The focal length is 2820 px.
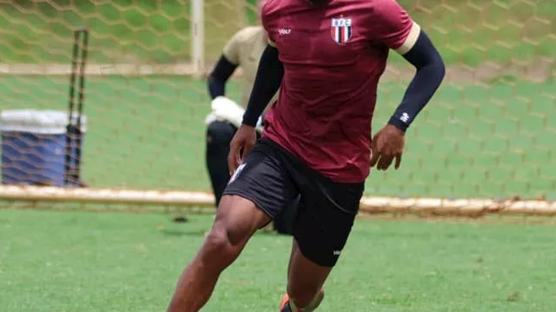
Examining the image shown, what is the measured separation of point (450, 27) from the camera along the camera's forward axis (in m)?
38.6

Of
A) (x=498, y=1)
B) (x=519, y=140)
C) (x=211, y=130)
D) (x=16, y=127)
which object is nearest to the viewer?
(x=211, y=130)

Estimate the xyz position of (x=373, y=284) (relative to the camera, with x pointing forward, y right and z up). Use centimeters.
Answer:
(1698, 58, -77)

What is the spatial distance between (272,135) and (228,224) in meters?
0.76

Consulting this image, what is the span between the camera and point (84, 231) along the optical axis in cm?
2153

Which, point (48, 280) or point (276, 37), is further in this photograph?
point (48, 280)

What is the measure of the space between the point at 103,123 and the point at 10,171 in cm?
883

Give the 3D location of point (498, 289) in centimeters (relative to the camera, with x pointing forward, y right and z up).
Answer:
(1657, 130, -78)

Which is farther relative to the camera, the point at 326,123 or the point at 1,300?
the point at 1,300

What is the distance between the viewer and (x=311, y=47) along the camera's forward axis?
11.7m

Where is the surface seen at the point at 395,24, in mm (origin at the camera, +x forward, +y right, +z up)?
(11585, 480, 540)

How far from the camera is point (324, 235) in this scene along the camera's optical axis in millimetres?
12036

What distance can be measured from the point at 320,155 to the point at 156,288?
4922 mm

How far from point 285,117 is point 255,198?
1.78ft

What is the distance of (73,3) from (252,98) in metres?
26.4

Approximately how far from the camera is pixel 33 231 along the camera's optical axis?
21471 mm

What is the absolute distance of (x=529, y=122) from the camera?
3375 cm

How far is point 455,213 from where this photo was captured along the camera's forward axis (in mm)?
22240

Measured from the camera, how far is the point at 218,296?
16238 millimetres

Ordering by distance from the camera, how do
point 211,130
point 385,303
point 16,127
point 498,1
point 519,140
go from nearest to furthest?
point 385,303 < point 211,130 < point 16,127 < point 519,140 < point 498,1

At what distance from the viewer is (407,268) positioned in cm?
1806

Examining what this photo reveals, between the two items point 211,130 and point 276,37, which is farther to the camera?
point 211,130

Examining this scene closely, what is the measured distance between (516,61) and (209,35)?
18.5ft
